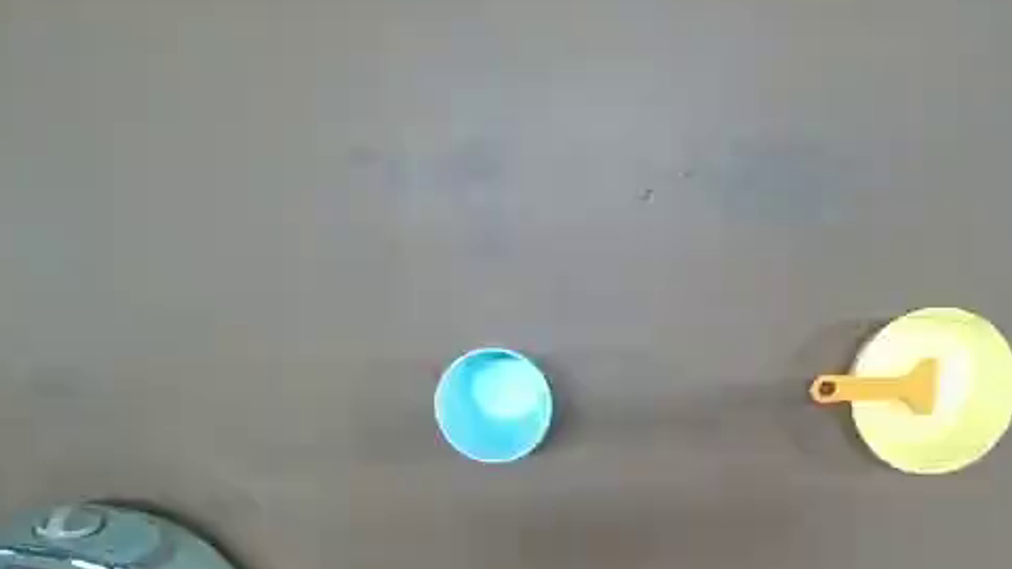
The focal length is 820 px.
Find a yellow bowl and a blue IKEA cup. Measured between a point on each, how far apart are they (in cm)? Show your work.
Yellow bowl: pixel (945, 439), depth ~ 60.8 cm
Blue IKEA cup: pixel (494, 401), depth ~ 61.1 cm
Offset across the image ~ 33.8 cm
Depth offset = 61.1 - 60.8 = 0.3 cm
Straight-line distance = sqrt(offset across the image**2 + depth offset**2) = sqrt(33.8**2 + 0.3**2) = 33.8 cm
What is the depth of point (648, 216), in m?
0.593
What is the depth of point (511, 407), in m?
0.611
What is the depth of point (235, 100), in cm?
57.8
